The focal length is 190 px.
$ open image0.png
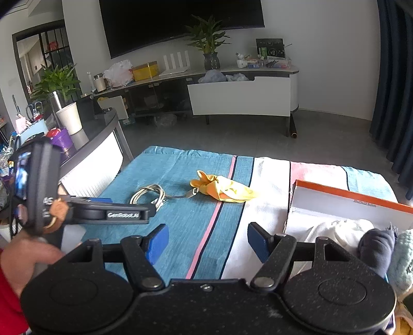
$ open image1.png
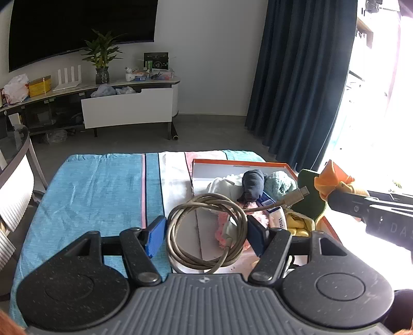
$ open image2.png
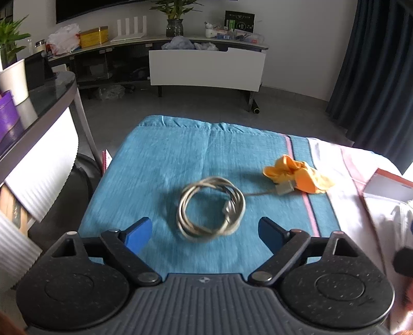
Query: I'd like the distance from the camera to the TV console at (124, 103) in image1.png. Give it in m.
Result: 1.004
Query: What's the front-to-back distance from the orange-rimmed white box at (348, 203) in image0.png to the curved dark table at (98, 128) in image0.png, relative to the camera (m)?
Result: 0.329
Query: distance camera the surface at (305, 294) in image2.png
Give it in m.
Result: 0.048
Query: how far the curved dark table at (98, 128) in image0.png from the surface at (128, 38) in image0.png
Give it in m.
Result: 1.234
